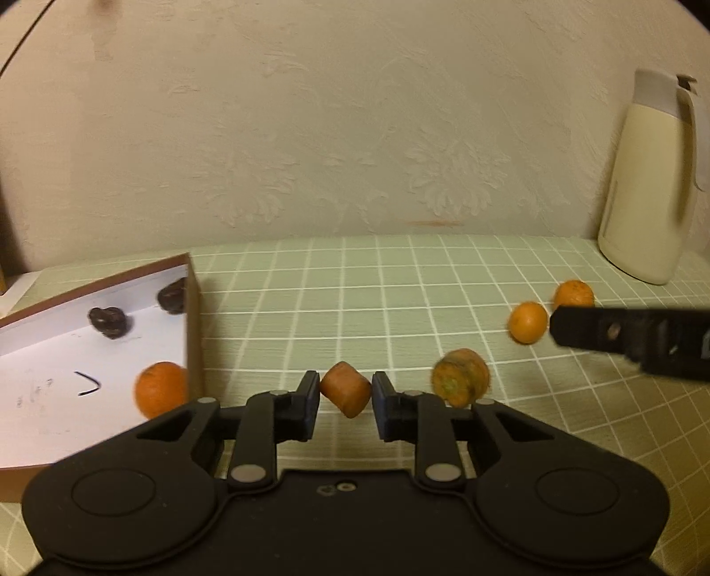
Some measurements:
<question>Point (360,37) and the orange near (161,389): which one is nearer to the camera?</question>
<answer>The orange near (161,389)</answer>
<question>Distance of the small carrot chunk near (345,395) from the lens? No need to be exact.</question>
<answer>13 centimetres</answer>
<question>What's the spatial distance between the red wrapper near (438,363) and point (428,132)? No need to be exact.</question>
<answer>I'd need a view that shows the red wrapper, and this one doesn't.</answer>
